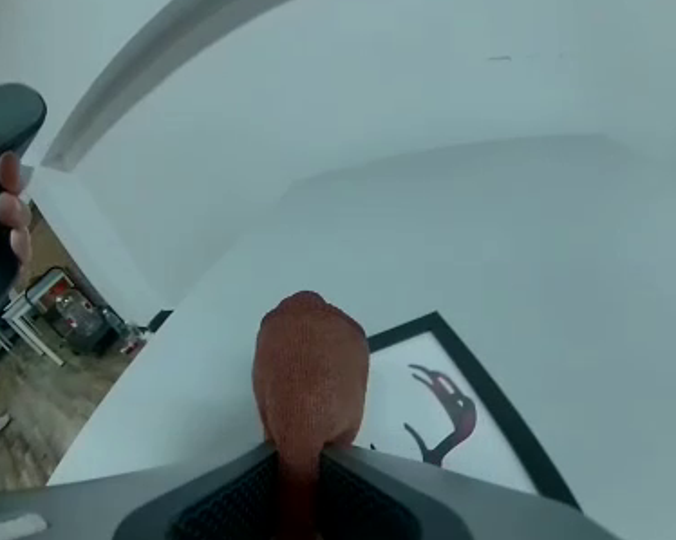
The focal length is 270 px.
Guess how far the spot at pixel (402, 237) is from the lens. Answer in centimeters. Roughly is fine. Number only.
38
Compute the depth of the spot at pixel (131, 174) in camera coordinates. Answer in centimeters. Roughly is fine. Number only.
115
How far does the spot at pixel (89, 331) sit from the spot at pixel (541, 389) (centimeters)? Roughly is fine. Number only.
269
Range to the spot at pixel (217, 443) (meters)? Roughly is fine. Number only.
0.18
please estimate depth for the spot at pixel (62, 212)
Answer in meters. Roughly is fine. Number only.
1.19
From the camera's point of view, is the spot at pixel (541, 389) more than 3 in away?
Yes.
